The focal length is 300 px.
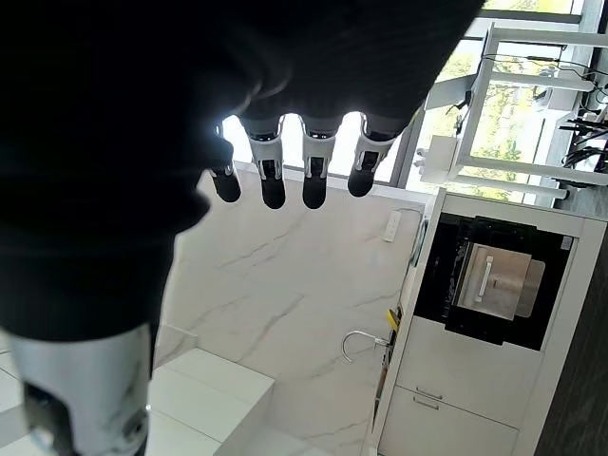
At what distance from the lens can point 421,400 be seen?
1.55 meters

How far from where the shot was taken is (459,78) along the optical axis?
5.235 feet

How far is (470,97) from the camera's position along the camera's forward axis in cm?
156.3

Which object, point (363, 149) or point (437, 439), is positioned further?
point (437, 439)

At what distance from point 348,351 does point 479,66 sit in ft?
6.24

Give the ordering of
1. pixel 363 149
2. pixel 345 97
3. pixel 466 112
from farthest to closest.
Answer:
pixel 466 112 > pixel 363 149 > pixel 345 97

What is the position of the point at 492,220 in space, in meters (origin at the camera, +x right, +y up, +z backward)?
(0.867, 0.093, -1.278)

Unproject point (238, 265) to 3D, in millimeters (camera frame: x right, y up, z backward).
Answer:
(-407, -186, -2413)

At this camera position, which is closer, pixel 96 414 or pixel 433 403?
pixel 96 414

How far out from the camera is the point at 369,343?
2146 mm

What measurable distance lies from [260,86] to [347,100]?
26mm

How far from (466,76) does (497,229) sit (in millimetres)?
886

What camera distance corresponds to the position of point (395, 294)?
6.856ft

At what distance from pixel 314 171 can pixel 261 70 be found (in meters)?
0.10

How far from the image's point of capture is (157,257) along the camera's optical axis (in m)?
0.06

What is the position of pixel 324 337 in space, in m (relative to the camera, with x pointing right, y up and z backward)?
(0.264, -0.713, -2.239)

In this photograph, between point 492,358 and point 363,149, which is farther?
point 492,358

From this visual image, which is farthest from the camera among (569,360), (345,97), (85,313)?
(569,360)

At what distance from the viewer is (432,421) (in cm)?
154.8

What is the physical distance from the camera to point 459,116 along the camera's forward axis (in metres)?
1.73

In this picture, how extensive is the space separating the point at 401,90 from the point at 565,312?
72.92 inches

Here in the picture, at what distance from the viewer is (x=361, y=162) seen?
5.84 inches

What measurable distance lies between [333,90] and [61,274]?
2.77 inches
